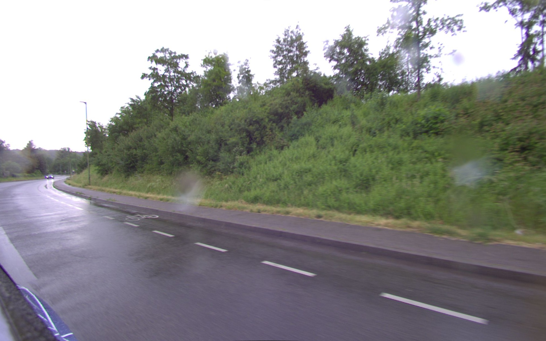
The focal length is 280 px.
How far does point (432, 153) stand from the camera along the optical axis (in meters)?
9.22

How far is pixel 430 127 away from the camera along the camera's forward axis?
1057 cm

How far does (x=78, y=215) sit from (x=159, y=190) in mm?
6624

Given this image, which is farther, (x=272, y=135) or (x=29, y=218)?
(x=272, y=135)

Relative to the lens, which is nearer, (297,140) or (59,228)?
(59,228)

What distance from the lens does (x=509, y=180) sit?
6944 mm

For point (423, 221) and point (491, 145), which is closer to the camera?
point (423, 221)

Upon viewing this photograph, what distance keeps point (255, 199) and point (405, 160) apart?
5.46 metres

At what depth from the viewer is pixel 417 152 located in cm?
990

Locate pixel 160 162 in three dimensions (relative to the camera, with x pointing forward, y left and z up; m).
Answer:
(21.25, 8.12, 0.47)

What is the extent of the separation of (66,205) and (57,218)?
4.99 metres

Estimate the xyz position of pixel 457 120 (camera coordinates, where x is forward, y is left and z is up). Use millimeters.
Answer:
(9986, -6638, 1678)

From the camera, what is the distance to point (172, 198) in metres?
14.0

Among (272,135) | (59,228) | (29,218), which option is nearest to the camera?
(59,228)

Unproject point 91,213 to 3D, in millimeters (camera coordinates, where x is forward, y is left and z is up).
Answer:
(11005, 6880, -1672)

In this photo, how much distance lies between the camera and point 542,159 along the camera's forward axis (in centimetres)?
726

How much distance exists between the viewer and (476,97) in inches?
440

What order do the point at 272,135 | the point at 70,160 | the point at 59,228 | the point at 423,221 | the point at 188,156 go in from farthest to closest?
the point at 70,160, the point at 188,156, the point at 272,135, the point at 59,228, the point at 423,221

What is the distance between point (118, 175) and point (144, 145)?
17.3 ft

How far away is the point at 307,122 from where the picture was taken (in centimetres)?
1597

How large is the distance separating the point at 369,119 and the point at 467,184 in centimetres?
631

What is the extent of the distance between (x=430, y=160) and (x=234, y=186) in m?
7.86

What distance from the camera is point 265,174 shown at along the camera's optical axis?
1218 cm
